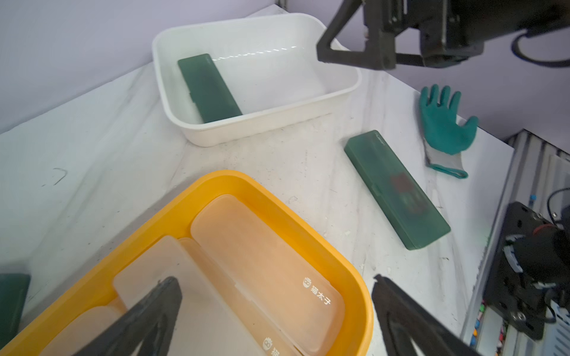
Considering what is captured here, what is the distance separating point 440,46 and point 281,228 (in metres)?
0.224

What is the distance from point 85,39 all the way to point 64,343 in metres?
0.452

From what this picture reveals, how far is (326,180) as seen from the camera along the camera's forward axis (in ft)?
1.163

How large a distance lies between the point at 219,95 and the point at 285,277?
31.7cm

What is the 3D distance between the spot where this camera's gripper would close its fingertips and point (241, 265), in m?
0.170

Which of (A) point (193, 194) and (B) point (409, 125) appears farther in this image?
(B) point (409, 125)

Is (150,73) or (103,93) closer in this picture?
(103,93)

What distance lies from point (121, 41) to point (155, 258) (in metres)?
0.434

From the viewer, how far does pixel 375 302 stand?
0.315 feet

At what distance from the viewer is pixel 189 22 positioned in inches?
19.12

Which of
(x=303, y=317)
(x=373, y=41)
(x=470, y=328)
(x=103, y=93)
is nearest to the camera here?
(x=373, y=41)

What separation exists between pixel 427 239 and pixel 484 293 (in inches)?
4.37

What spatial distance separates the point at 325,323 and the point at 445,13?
28.0 centimetres

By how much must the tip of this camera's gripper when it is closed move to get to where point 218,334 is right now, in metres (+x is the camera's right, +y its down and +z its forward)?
(-0.061, 0.096, 0.101)

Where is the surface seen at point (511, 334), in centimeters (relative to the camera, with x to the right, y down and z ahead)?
(31.8, 20.4, 27.4)

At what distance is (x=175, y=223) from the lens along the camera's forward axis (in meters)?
0.249

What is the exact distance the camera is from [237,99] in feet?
1.357

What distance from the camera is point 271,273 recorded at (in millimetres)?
248

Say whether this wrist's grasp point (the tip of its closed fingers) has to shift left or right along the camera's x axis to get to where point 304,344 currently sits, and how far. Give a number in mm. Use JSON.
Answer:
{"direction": "right", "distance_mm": 26}

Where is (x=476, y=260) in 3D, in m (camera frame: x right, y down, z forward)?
(0.310, 0.126, 0.316)

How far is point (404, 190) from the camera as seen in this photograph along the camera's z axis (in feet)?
1.081

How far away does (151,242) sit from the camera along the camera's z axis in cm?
23.1

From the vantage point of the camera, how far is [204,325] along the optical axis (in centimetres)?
19.9

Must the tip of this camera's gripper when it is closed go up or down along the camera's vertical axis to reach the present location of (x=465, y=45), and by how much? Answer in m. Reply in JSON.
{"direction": "up", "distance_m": 0.135}

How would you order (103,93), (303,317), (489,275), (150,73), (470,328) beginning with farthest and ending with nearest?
(150,73), (103,93), (489,275), (470,328), (303,317)

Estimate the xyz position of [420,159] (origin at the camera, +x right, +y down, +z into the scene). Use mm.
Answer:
(277, -29, 396)

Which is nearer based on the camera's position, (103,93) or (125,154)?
(125,154)
